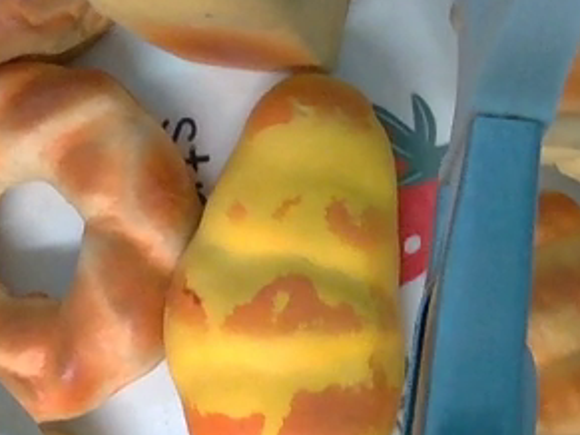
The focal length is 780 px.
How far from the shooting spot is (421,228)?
0.710 feet

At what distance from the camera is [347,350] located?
186 mm

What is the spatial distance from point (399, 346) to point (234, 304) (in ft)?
0.144

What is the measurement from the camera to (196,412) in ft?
0.631

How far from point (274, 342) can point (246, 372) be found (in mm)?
10

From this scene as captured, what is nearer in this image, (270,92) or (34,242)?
(270,92)

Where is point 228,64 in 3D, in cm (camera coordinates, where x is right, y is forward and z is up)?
(-1.8, 22.7, 4.3)

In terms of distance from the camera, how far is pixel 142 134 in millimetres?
216

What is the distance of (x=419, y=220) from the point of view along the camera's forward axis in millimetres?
217

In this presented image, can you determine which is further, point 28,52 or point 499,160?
point 28,52

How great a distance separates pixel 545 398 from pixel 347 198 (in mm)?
63

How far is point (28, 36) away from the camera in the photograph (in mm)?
218

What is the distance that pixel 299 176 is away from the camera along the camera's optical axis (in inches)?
7.59

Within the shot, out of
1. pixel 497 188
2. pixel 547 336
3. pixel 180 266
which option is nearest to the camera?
pixel 497 188

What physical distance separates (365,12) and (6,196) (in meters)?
0.122

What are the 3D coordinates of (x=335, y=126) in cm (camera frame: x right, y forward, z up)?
(1.0, 19.7, 2.2)

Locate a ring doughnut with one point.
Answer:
(74, 264)

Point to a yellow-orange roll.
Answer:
(290, 344)

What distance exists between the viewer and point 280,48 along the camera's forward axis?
0.647ft
